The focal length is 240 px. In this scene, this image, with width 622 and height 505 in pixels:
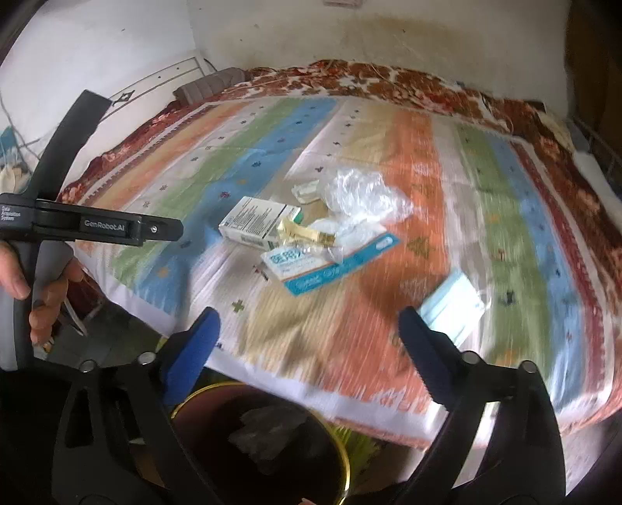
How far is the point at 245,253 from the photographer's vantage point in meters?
0.320

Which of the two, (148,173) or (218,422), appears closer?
(218,422)

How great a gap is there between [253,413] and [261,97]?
1.047 meters

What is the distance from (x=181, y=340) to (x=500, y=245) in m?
0.418

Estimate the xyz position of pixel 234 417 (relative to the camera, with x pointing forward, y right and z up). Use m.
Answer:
(0.346, -0.140, -0.322)

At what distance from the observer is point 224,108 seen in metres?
0.806

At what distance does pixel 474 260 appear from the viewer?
0.924 feet

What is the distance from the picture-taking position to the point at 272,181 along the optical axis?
42.6 cm

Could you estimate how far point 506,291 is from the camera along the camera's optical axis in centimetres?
24.1

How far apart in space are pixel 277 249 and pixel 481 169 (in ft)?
1.611

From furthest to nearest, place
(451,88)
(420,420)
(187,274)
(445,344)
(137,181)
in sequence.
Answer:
(451,88) → (137,181) → (187,274) → (420,420) → (445,344)

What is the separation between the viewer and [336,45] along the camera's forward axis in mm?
861

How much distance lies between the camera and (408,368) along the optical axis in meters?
0.207

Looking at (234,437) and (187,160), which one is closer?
(234,437)

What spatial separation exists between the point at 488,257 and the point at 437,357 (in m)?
0.308

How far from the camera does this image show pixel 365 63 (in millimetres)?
876

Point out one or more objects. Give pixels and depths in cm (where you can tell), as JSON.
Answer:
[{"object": "crumpled clear plastic bag", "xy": [362, 194]}, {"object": "white medicine box", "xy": [257, 223], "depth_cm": 32.1}, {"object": "small white wrapper", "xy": [307, 190], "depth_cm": 38.9}, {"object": "white wall", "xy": [97, 47]}, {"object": "blue face mask", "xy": [453, 307], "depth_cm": 21.4}, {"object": "gold wrapper", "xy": [307, 233], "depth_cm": 27.3}]

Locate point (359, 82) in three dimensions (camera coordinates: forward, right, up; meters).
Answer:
(0.838, 0.217, 0.701)
